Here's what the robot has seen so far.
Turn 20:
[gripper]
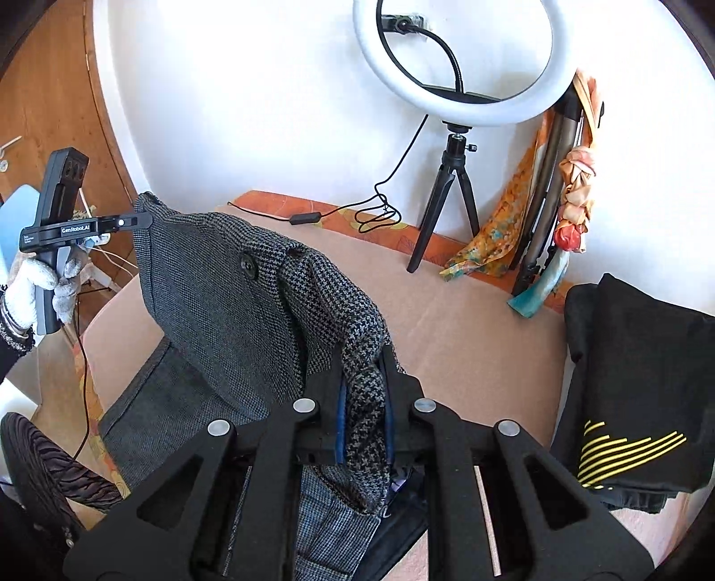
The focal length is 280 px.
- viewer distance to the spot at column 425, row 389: 11.2 inches.
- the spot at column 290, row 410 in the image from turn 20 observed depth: 2.9 inches.
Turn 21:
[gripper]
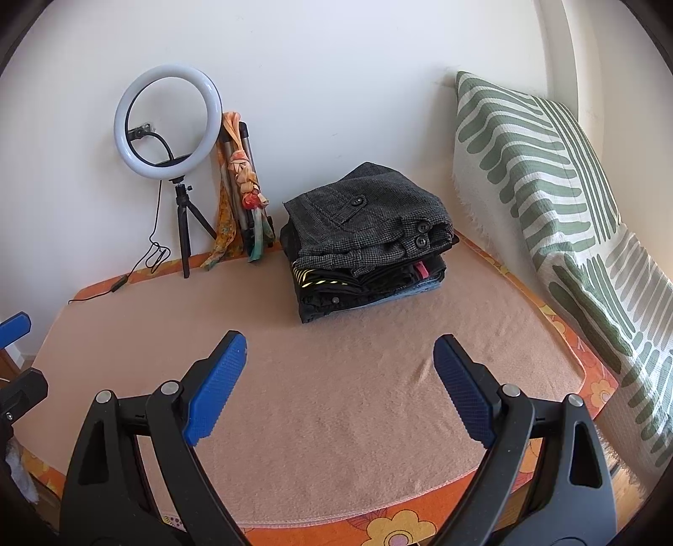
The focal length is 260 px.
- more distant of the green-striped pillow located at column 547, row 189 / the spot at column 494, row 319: The green-striped pillow located at column 547, row 189.
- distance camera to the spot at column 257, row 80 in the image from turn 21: 17.4 inches.
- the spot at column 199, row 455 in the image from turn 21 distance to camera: 8.0 inches.
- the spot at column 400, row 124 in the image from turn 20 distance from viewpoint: 14.8 inches.
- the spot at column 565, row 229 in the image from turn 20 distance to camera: 9.6 inches.
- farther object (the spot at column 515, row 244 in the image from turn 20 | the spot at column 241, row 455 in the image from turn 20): The spot at column 515, row 244 in the image from turn 20.
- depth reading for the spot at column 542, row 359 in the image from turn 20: 11.3 inches.
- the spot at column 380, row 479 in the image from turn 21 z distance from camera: 7.2 inches.
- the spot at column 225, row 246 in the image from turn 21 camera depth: 22.2 inches.
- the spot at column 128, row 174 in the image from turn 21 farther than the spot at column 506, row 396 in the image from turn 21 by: 15.6 inches.
